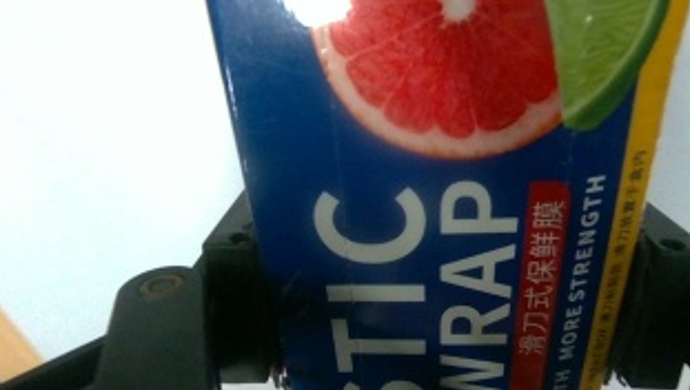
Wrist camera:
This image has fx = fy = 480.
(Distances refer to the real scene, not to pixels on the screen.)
Compute the norm of the vector from the spot at (653, 362) to the spot at (325, 362). Use a full sentence.
Answer: The actual distance between the spot at (653, 362) and the spot at (325, 362) is close to 5.3 cm.
Checking: how far is the spot at (325, 80) from the spot at (609, 200)? Use a full sentence.
Answer: The spot at (325, 80) and the spot at (609, 200) are 4.0 cm apart.
So is the spot at (325, 362) further from the camera than 4 cm, would you say?
Answer: yes
i need the depth for the spot at (478, 360)
Use a full sentence.
Answer: The distance from the camera to the spot at (478, 360) comes out to 7.5 cm.
